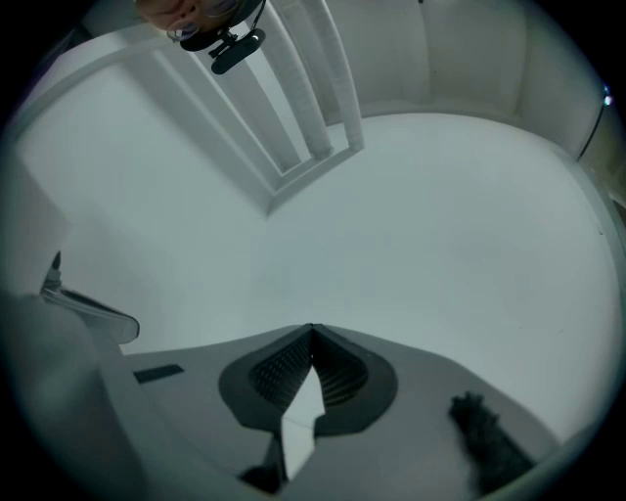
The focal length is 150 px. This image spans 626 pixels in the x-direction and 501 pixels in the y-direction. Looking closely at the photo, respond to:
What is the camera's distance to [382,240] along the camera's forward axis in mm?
463

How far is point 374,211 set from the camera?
1.728ft

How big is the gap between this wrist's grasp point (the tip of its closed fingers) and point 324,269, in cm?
39.5

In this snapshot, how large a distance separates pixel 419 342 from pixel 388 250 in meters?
0.279

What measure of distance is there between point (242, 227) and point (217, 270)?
0.719 ft

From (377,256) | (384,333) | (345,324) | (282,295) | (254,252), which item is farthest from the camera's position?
(254,252)

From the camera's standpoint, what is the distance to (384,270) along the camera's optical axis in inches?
16.45

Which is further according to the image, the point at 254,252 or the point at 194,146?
the point at 254,252

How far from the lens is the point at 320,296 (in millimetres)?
459

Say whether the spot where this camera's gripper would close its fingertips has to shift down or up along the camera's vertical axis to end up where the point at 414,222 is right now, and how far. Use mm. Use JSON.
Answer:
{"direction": "up", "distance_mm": 144}

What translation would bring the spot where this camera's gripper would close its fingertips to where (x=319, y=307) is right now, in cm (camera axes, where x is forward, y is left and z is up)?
(33.7, -2.4, -13.1)

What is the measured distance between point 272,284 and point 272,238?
22.2cm

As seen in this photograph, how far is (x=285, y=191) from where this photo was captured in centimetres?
80.8

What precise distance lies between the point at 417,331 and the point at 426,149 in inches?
33.43

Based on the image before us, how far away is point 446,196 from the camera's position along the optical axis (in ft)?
1.426

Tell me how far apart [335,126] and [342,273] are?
1.243m

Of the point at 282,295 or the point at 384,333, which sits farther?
the point at 282,295

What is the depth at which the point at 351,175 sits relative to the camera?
2.192ft

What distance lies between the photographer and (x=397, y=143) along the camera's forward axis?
2.192 feet

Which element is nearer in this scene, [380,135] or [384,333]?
[384,333]

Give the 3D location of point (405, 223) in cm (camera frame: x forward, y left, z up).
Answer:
(45.8, -31.5, 8.8)

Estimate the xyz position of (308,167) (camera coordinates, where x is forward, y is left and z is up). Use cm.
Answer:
(84.0, 3.2, 50.0)

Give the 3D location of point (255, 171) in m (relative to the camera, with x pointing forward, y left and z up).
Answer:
(0.699, 0.306, 0.409)

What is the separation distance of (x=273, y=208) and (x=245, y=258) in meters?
0.315

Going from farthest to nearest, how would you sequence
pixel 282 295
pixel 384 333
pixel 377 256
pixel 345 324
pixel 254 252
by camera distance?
pixel 254 252 > pixel 282 295 > pixel 377 256 > pixel 345 324 > pixel 384 333

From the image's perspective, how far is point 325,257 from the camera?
51.8 cm

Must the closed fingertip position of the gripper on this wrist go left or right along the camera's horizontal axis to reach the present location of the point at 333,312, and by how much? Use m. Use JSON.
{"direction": "right", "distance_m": 0.064}
